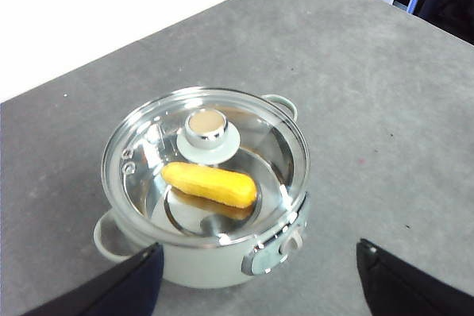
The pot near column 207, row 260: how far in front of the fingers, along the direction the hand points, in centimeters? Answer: 21.1 cm forward.
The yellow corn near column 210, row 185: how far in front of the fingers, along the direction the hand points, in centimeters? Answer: 32.7 cm forward.
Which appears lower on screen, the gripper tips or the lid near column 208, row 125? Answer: In the image, the gripper tips appear lower than the lid near column 208, row 125.
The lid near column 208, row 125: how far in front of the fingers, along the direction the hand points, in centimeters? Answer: 26.2 cm forward.
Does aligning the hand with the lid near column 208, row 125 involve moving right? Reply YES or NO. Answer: NO
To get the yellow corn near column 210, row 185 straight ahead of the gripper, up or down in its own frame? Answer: Move down.
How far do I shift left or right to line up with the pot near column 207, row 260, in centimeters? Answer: Close to 5.5 cm left.
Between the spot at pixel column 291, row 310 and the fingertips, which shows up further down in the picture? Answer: In the picture, the spot at pixel column 291, row 310 appears further down.
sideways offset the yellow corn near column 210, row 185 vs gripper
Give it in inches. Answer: That's 2.6 in left.
